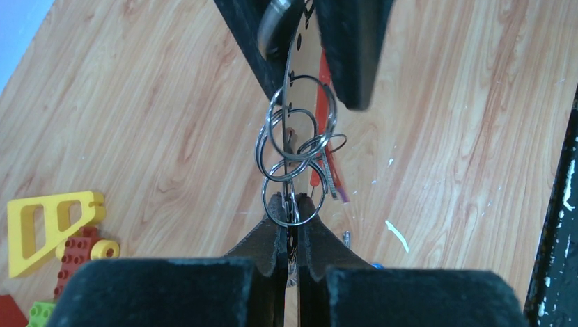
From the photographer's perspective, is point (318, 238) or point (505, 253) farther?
point (505, 253)

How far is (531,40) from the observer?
0.291 meters

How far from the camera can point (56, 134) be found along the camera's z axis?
0.415 meters

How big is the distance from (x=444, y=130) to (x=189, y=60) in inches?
12.38

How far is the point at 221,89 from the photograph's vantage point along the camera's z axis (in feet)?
1.204

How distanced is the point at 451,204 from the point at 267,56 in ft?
0.840

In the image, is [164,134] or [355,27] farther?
[164,134]

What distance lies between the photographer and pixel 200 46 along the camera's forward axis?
39.2 cm

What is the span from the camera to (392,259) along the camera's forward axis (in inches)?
10.76

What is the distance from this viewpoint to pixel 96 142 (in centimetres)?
39.4

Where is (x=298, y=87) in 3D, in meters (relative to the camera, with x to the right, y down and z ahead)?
(0.003, -0.025, 0.097)

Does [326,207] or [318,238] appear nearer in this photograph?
[318,238]

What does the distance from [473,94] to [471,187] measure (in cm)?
9.4

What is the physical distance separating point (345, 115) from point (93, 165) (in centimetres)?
32.0

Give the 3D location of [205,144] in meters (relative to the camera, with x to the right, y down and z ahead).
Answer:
(-0.096, -0.022, 0.353)

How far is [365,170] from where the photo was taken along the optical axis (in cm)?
30.0

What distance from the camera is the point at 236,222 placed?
12.58 inches
